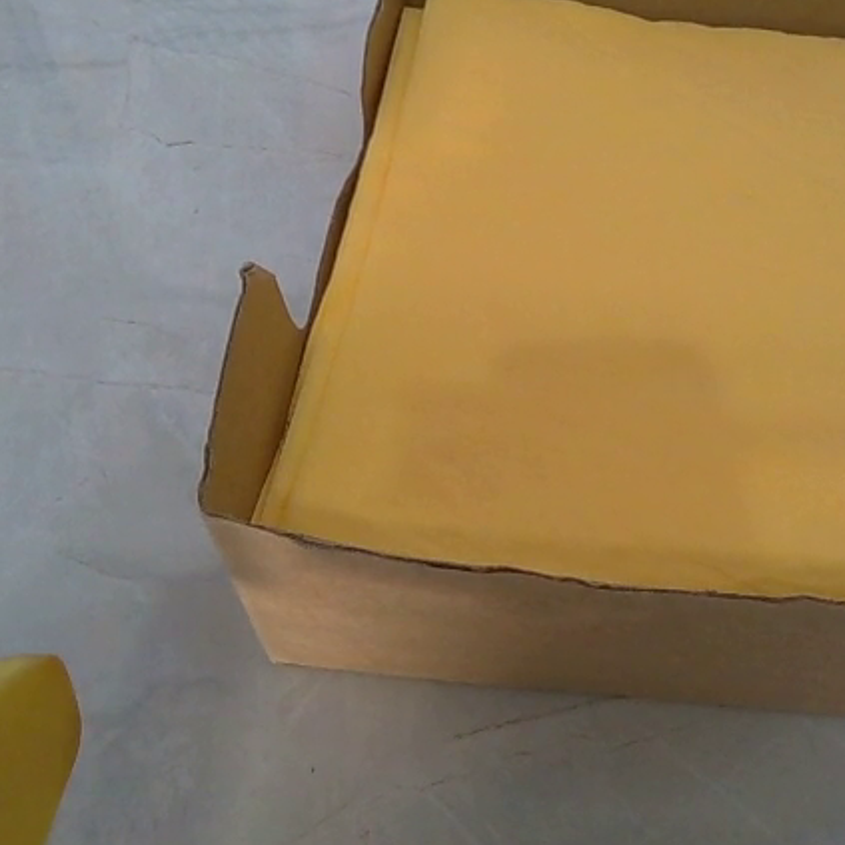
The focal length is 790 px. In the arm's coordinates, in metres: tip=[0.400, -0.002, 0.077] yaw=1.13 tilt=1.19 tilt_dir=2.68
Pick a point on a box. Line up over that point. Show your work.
Box: pixel (348, 608)
Going straight down, the gripper lands at: (454, 825)
Error right in the image ≈ -0.017 m
Error up in the image ≈ 0.023 m
Image right, in the arm's axes = (cos(yaw), sin(yaw)) = (cos(1.13), sin(1.13)) = (0.427, 0.904)
Image up, in the arm's axes = (-sin(yaw), cos(yaw)) = (-0.904, 0.427)
Move = error right * image right + error up * image up = -0.017 * (0.427, 0.904) + 0.023 * (-0.904, 0.427) = (-0.028, -0.006) m
Target = tip + move = (0.400, -0.002) + (-0.028, -0.006) = (0.372, -0.008) m
Length of the move = sqrt((-0.028)^2 + (-0.006)^2) = 0.029 m
Lined up before moving (within 0.02 m)? 0.029 >= 0.02, so no
